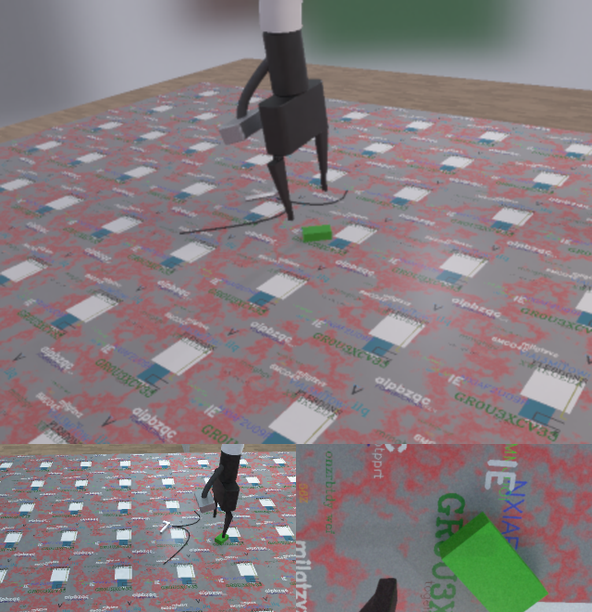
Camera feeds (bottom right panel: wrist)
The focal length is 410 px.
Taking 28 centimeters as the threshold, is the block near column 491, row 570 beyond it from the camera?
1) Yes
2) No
2)
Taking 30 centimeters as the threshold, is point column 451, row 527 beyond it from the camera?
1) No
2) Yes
1)
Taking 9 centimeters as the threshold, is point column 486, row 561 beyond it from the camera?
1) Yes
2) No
1)
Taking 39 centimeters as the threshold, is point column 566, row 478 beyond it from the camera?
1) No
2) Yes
1)
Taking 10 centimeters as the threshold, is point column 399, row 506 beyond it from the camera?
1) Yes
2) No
1)
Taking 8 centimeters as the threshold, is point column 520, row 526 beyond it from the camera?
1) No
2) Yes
2)
